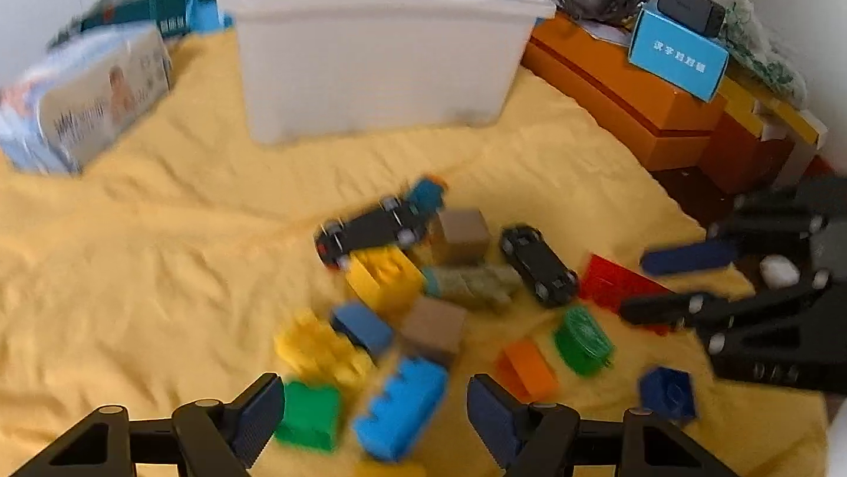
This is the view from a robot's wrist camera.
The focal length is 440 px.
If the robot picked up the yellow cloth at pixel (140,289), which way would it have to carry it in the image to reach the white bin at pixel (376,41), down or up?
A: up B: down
A

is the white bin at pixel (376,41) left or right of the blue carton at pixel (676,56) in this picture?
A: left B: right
A

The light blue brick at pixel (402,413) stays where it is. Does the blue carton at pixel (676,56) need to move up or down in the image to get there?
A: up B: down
B

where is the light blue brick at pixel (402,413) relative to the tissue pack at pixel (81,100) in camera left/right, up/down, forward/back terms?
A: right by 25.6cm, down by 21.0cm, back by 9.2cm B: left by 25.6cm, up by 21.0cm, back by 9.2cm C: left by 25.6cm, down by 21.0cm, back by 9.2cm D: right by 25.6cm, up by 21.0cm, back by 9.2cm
A

